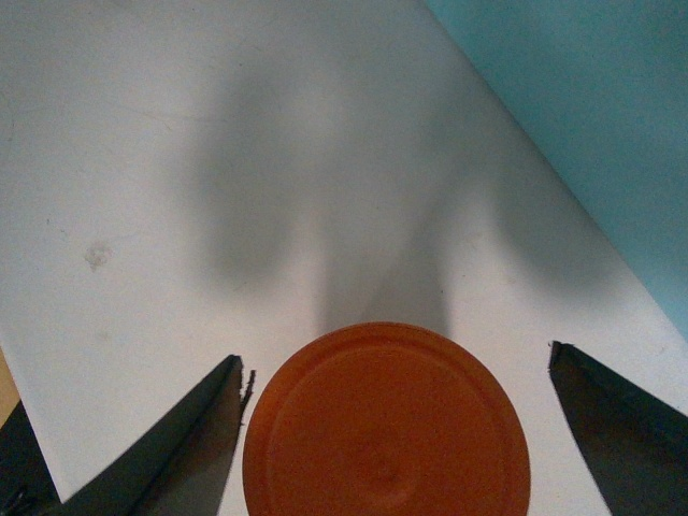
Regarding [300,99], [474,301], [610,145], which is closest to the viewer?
[610,145]

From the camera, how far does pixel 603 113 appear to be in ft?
0.38

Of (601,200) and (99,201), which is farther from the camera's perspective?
(99,201)

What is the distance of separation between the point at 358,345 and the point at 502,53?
0.391 feet

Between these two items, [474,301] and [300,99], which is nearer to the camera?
[474,301]

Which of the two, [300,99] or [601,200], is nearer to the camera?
[601,200]

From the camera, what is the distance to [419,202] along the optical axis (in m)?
0.16

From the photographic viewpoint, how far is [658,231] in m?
0.12

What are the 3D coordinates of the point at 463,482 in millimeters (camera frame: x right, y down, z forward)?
(19, 36, 69)

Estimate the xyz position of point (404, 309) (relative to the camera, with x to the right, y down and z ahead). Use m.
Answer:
(0.022, 0.017, 0.155)

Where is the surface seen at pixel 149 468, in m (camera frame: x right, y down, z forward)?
(-0.030, 0.031, 0.065)

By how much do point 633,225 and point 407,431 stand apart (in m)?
0.11

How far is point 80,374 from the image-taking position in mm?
158

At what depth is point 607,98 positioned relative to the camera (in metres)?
0.11

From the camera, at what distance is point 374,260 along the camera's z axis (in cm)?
15.9

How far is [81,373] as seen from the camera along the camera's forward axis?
0.16m

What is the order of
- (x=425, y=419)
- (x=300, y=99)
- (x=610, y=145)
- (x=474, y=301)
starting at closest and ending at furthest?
(x=425, y=419)
(x=610, y=145)
(x=474, y=301)
(x=300, y=99)

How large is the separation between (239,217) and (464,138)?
0.305 feet

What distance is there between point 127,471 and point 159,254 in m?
0.11

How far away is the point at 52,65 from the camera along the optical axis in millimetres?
183

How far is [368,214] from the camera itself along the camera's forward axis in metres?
0.16

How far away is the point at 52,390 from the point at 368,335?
0.14m

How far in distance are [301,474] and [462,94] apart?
153 mm
